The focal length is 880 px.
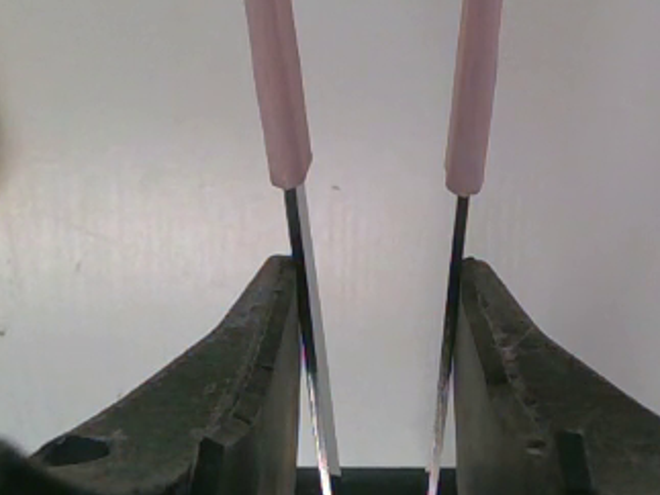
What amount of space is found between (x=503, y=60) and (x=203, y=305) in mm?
159

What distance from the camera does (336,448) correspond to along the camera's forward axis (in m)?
0.409

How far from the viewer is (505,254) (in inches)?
14.36

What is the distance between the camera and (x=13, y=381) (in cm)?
39.2

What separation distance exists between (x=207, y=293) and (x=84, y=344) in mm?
58

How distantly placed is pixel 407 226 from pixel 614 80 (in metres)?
0.099

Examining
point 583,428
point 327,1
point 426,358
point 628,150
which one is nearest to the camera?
point 583,428

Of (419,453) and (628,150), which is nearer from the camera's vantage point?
(628,150)

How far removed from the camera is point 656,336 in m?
0.384

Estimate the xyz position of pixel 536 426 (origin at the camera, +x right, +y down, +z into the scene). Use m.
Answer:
(0.019, 0.016, 0.081)

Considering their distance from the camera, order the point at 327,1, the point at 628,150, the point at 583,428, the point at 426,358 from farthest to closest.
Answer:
the point at 426,358
the point at 628,150
the point at 327,1
the point at 583,428

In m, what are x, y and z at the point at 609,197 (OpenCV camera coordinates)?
(0.114, -0.020, 0.352)

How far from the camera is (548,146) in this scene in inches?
13.46

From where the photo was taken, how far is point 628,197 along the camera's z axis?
352 millimetres

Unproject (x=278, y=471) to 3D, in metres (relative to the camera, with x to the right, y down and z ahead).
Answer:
(-0.005, 0.024, 0.098)

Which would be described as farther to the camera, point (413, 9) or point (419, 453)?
point (419, 453)

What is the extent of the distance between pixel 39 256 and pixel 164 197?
0.189 feet

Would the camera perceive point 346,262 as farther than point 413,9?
Yes

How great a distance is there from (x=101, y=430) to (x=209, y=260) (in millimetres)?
287

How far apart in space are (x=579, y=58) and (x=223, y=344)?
0.259 metres

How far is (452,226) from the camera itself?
35.6 cm

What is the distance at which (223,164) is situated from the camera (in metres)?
0.346

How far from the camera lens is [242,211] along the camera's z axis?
35.5cm
